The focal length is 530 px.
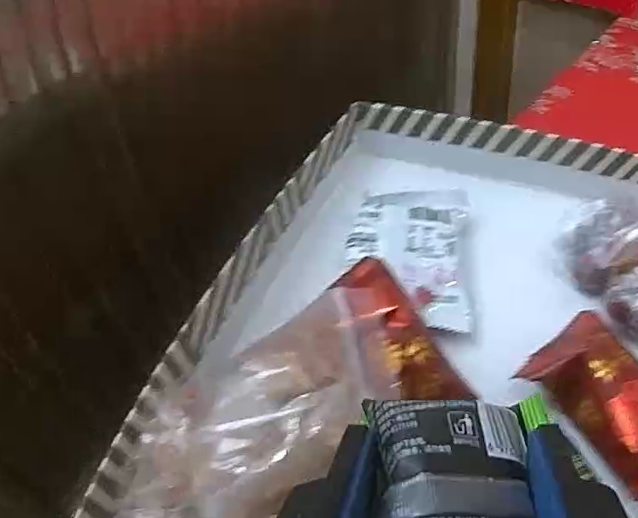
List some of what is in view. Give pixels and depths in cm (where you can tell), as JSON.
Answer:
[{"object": "clear bag", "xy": [252, 401]}, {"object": "black snack packet", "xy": [445, 512], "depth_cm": 9.0}, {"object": "white sachet", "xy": [423, 247], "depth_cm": 23.3}, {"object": "striped-rim white tray", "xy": [543, 144], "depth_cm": 26.2}, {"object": "wooden slatted wall", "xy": [115, 59], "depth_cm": 32.1}]

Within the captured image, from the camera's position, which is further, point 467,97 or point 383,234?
point 467,97

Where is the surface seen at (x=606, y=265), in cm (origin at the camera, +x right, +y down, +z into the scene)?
(12.3, 0.1, 20.1)

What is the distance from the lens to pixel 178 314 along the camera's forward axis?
0.45 m

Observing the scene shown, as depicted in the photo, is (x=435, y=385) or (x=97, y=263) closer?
(x=435, y=385)

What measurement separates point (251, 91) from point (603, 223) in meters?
0.32

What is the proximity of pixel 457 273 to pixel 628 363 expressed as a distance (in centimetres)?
8.5

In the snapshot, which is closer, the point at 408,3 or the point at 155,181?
the point at 155,181

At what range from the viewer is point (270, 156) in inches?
19.20

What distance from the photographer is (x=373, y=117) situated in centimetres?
30.0

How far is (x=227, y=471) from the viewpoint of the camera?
128mm

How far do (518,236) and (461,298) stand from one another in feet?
0.20

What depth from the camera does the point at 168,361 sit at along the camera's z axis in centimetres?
18.6

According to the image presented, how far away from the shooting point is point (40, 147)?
11.84 inches

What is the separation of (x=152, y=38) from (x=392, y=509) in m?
0.34

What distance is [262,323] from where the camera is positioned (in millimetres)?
225

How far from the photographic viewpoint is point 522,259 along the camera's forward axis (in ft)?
0.79

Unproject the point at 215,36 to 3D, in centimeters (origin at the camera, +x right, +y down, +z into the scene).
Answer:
(-8.8, -17.2, 38.1)
